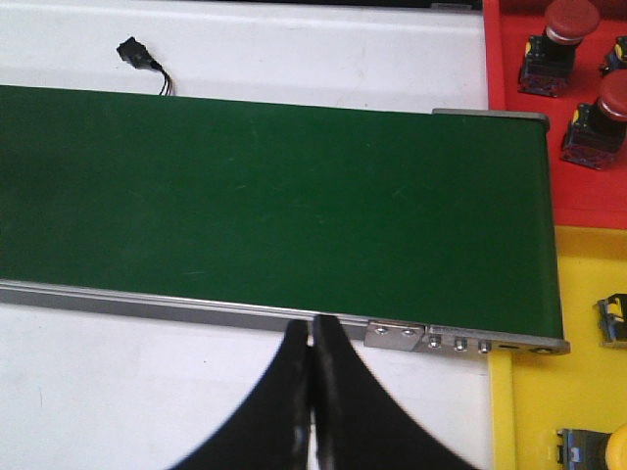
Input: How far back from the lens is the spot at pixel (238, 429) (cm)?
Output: 7.0 cm
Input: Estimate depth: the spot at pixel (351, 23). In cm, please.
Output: 47.2 cm
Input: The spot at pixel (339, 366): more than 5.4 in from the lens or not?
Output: no
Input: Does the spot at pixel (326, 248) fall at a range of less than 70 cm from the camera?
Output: yes
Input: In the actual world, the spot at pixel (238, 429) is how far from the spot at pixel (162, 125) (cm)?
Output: 31.0 cm
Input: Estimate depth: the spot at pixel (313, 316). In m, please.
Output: 0.283 m
